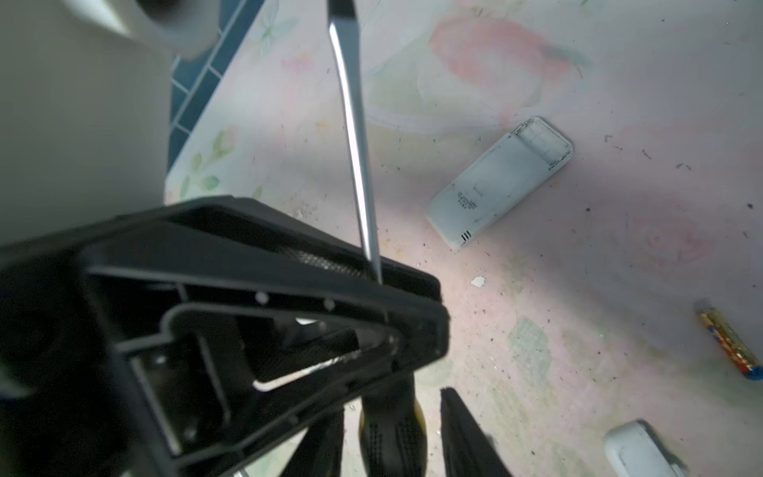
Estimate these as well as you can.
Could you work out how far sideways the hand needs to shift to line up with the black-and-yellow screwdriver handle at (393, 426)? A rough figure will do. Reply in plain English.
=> Maybe 3 millimeters right.
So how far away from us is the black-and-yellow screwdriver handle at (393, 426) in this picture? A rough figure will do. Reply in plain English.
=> It's roughly 87 millimeters from the lens.
